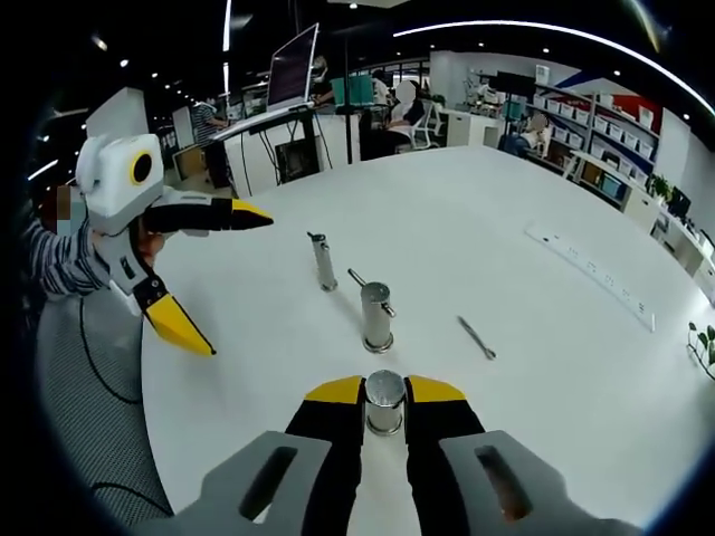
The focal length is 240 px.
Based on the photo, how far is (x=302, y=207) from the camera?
0.395 m

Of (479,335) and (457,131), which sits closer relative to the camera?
(479,335)

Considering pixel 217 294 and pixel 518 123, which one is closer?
pixel 217 294

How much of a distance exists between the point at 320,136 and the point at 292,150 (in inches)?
21.35

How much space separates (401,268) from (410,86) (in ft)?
8.487

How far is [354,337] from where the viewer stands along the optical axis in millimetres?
204

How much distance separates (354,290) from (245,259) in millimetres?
166

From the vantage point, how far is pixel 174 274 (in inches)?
10.83

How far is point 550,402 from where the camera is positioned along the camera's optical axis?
5.44 inches

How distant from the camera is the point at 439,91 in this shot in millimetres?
4085

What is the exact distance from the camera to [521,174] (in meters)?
0.569

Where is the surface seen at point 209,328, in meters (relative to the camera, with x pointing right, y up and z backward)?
(-0.176, -0.060, -0.207)

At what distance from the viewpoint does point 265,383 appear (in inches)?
6.63

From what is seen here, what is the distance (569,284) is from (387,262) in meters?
0.253

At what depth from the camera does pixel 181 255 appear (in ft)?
1.021

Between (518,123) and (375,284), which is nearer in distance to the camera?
(375,284)

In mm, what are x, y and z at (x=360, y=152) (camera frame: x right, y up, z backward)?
(-116, 1153, -2053)

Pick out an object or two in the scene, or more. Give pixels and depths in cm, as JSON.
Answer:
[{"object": "loose cotter pin", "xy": [477, 337], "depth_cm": 19.4}]
